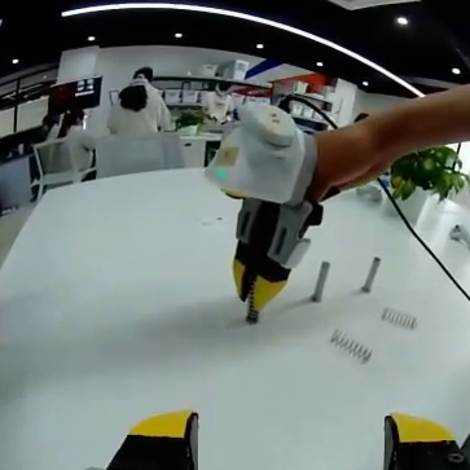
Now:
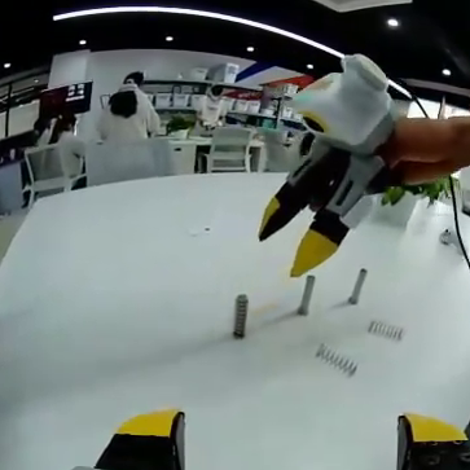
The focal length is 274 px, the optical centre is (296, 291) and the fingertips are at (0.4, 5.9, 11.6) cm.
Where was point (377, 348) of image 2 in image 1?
[391, 336]
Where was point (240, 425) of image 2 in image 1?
[252, 412]
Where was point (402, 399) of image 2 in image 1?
[414, 389]
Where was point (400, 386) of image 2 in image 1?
[414, 375]
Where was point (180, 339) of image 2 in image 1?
[191, 326]
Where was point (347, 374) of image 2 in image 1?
[361, 361]
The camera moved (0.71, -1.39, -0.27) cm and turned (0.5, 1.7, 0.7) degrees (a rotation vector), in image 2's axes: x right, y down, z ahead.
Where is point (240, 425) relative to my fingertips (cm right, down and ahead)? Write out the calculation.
In image 1: (252, 412)
Lens distortion: too large to triangulate
Estimated depth ~ 23.1 cm
Right of the camera ~ -5.2 cm
Down from the camera ~ 12.5 cm
From the fingertips = (right, down, depth) - fingertips = (-5.2, 12.5, 23.1) - (0.4, 5.9, 11.6) = (-5.6, 6.6, 11.5) cm
Between the fingers? no
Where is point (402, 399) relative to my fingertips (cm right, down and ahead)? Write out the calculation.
In image 1: (414, 389)
Lens distortion: too large to triangulate
Estimated depth ~ 28.7 cm
Right of the camera ~ 12.5 cm
Down from the camera ~ 12.7 cm
From the fingertips = (right, down, depth) - fingertips = (12.5, 12.7, 28.7) - (0.4, 5.9, 11.6) = (12.1, 6.8, 17.1) cm
Between the fingers? no
